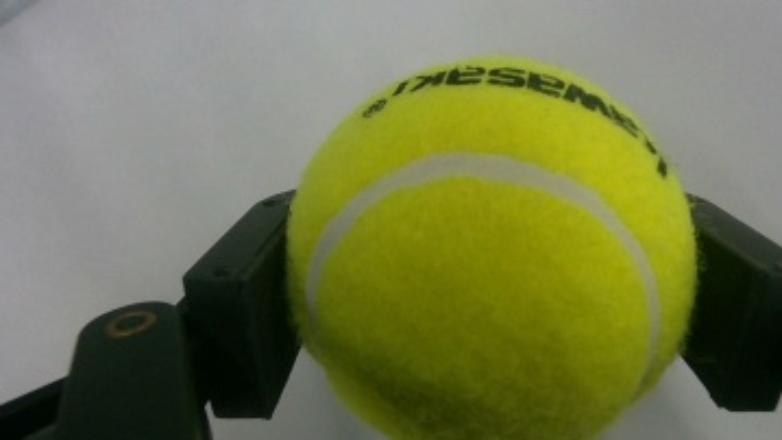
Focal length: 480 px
The tennis ball @ 491,234: how wide in centimeters? Number only.
6.2
